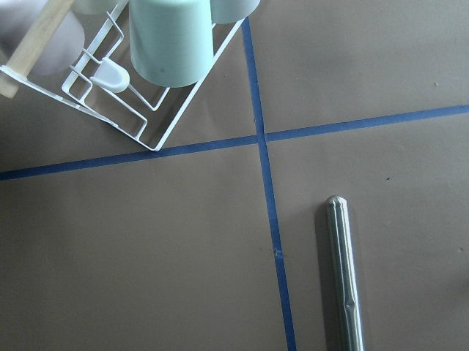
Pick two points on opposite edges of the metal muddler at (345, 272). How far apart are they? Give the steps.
Physical span ~ 2.2 cm
Endpoints: (335, 274), (355, 272)
Apparent span = sqrt((355 - 335)**2 + (274 - 272)**2) = 20 px
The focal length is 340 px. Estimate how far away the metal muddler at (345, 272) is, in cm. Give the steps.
Depth = focal length * physical span / apparent span = 340 * 2.2 / 20 = 37.4 cm
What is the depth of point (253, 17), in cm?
39.6
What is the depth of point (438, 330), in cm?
38.4
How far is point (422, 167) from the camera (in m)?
0.39
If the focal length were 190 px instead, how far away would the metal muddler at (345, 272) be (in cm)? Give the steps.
Depth = focal length * physical span / apparent span = 190 * 2.2 / 20 = 20.9 cm
